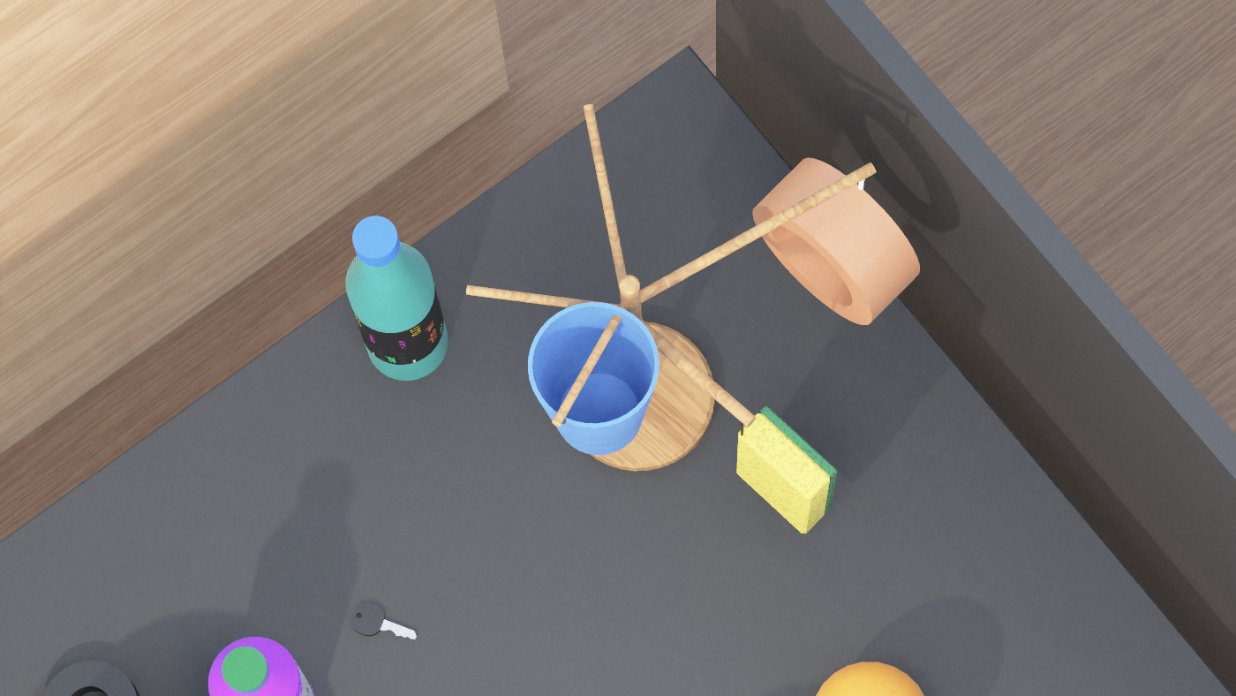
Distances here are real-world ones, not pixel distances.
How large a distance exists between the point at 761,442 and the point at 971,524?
21.2cm

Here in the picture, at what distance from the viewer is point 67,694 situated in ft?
7.244

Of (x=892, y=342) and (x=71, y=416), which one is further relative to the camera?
(x=71, y=416)

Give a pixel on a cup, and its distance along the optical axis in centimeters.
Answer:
(607,382), 212.8 centimeters

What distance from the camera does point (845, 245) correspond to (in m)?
2.093

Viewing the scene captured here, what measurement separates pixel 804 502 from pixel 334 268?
1.061m

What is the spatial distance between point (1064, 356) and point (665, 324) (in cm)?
30.5

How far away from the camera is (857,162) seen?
2.302m

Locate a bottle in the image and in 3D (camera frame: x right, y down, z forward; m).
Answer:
(257, 670), at (-0.240, 0.215, 2.083)

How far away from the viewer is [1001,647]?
2.218 metres

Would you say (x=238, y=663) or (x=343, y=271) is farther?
(x=343, y=271)

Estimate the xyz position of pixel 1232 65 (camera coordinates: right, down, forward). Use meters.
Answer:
(0.612, -0.281, 3.119)

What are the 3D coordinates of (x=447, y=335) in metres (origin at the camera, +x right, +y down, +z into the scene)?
(-0.125, -0.009, 2.291)

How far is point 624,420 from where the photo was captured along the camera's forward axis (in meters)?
2.012

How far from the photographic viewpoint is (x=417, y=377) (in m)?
2.286

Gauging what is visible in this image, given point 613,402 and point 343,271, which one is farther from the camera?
point 343,271

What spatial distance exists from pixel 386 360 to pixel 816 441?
316 mm

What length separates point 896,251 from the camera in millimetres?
2108

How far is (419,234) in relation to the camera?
3.091 meters
